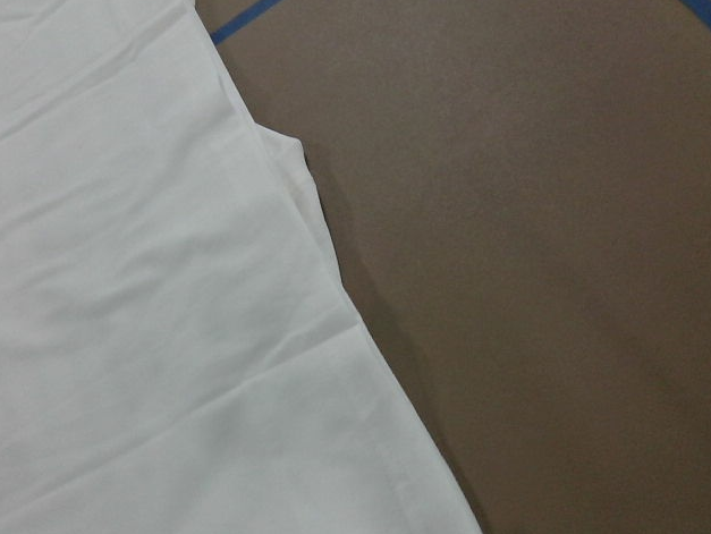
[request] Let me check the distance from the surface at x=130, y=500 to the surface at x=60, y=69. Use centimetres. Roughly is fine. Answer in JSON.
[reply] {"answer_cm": 28}
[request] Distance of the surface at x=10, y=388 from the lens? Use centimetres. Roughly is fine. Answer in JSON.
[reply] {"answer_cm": 29}
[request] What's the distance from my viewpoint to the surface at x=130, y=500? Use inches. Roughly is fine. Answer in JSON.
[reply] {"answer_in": 10}
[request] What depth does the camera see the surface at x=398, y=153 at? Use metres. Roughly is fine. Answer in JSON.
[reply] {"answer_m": 0.26}
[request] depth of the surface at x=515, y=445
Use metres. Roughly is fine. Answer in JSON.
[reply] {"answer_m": 0.21}
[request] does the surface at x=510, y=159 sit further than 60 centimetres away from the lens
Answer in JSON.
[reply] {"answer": false}
